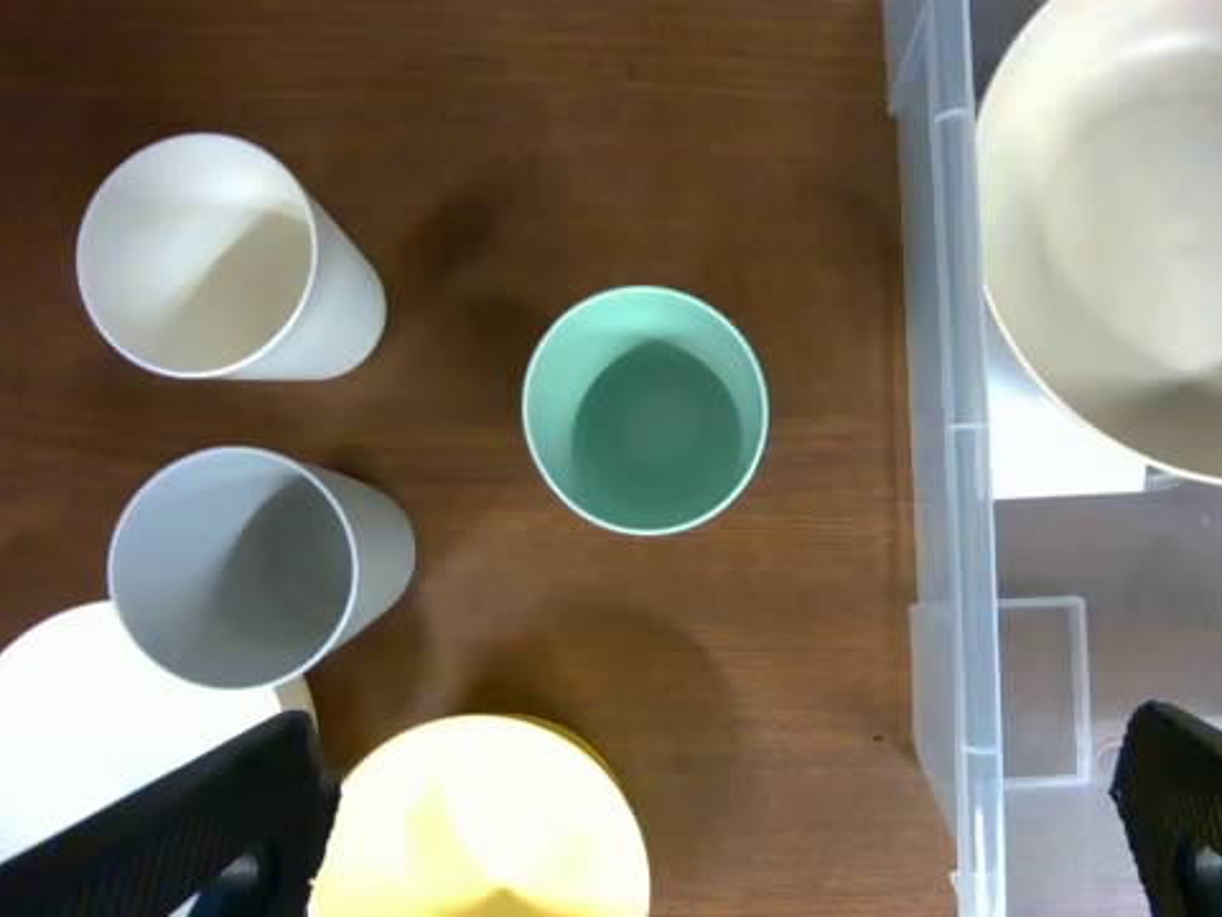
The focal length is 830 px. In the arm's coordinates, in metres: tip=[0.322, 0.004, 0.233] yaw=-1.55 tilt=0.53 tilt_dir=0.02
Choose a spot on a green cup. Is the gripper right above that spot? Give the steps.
Green cup: at (642, 396)
Going straight down, the gripper lands at: (729, 585)
Gap right in the picture ≈ -0.035 m
Gap up in the picture ≈ 0.077 m
Picture right, in the arm's axes = (cos(yaw), sin(yaw)) = (cos(-1.55), sin(-1.55)) = (0.021, -1.000)
Picture up, in the arm's axes = (-sin(yaw), cos(yaw)) = (1.000, 0.021)
Move = gap right × picture right + gap up × picture up = -0.035 × (0.021, -1.000) + 0.077 × (1.000, 0.021) = (0.076, 0.037) m
Goal = tip + move = (0.322, 0.004) + (0.076, 0.037) = (0.398, 0.041) m
Length of the move = √(0.076² + 0.037²) = 0.085 m
Lined up (within 0.02 m)? 0.085 ≥ 0.02, so no
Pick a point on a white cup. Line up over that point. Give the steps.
White cup: at (230, 284)
Going straight down, the gripper lands at: (729, 585)
Gap right in the picture ≈ -0.196 m
Gap up in the picture ≈ 0.117 m
Picture right, in the arm's axes = (cos(yaw), sin(yaw)) = (cos(-1.55), sin(-1.55)) = (0.021, -1.000)
Picture up, in the arm's axes = (-sin(yaw), cos(yaw)) = (1.000, 0.021)
Move = gap right × picture right + gap up × picture up = -0.196 × (0.021, -1.000) + 0.117 × (1.000, 0.021) = (0.113, 0.198) m
Goal = tip + move = (0.322, 0.004) + (0.113, 0.198) = (0.435, 0.202) m
Length of the move = √(0.113² + 0.198²) = 0.228 m
Lined up already (within 0.02 m)? 0.228 ≥ 0.02, so no
